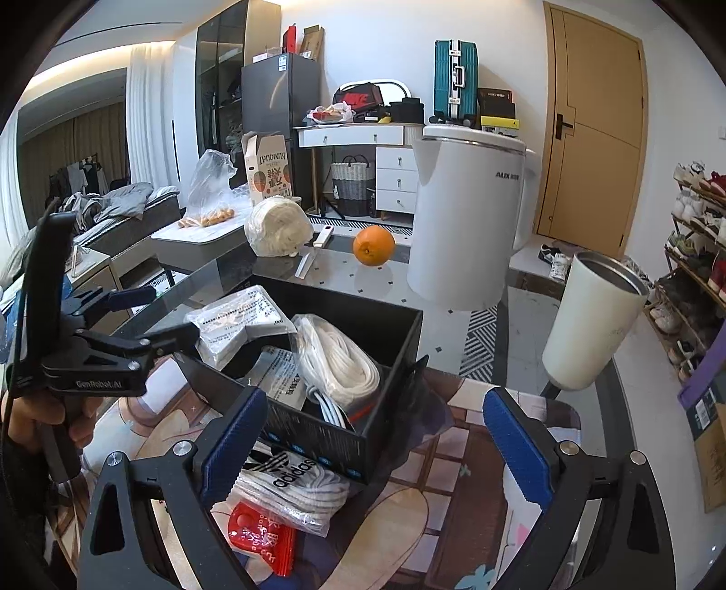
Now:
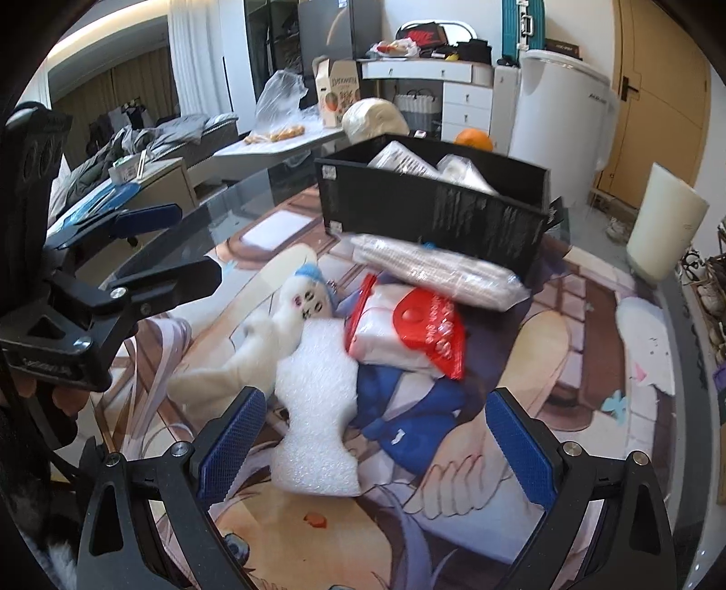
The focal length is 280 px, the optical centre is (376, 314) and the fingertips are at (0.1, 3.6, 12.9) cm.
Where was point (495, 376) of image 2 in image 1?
[330, 568]
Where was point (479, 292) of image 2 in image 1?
[294, 520]
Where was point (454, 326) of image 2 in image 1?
[279, 535]
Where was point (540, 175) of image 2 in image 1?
[409, 321]
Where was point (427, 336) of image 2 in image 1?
[252, 546]
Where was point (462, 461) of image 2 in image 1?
out of view
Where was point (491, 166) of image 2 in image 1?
[358, 311]
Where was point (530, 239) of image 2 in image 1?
[354, 453]
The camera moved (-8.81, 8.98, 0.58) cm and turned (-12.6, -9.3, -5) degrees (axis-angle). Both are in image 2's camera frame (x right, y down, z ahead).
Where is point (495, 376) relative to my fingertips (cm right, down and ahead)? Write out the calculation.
In image 1: (330, 568)
Lens distortion: too large to triangulate
Depth by eye ≈ 14.9 cm
Right of the camera ≈ 6.9 cm
Down from the camera ≈ 3.6 cm
Offset = (right, down, depth) - fingertips = (6.9, 3.6, 14.9) - (0.1, 3.6, 12.9) = (6.8, 0.0, 2.0) cm
Between the fingers? no
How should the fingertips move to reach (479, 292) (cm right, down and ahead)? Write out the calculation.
In image 1: (294, 520)
Lens distortion: too large to triangulate
Depth by eye ≈ 13.8 cm
Right of the camera ≈ 5.3 cm
Down from the camera ≈ -1.2 cm
Offset = (right, down, depth) - fingertips = (5.3, -1.2, 13.8) - (0.1, 3.6, 12.9) = (5.2, -4.8, 0.9) cm
Between the fingers? no
